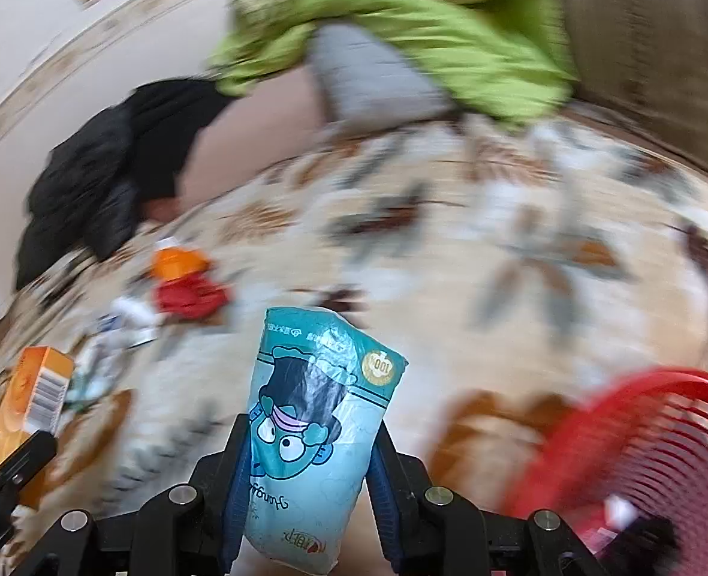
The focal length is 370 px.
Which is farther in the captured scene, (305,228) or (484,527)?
(305,228)

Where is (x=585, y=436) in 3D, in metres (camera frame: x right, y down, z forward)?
(0.132, 0.076, 0.163)

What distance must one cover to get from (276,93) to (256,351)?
632 millimetres

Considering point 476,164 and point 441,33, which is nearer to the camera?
point 476,164

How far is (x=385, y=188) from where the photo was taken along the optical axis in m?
0.466

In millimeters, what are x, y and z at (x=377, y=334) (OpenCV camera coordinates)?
(18, 34, 271)

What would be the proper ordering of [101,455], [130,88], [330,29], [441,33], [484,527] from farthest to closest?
[130,88]
[330,29]
[441,33]
[101,455]
[484,527]

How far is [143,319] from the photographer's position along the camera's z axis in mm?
388

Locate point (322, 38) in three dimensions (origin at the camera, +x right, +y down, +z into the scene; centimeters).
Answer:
(-4.6, -52.3, 64.1)

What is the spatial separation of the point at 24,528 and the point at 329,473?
0.384 metres

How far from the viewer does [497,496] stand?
0.580 feet

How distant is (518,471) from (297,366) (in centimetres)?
16.0

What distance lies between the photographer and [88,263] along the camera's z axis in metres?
0.653

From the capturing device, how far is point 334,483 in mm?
92

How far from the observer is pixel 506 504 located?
0.174 metres

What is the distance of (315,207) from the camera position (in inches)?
17.94

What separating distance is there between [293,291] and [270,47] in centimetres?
64.3

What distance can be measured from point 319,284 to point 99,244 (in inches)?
23.32

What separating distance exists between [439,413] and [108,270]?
0.662 m

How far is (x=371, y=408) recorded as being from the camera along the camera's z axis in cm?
10.1

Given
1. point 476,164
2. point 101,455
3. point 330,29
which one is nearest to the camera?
point 101,455

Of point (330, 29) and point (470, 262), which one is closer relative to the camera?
point (470, 262)

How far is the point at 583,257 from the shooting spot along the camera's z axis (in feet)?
0.846
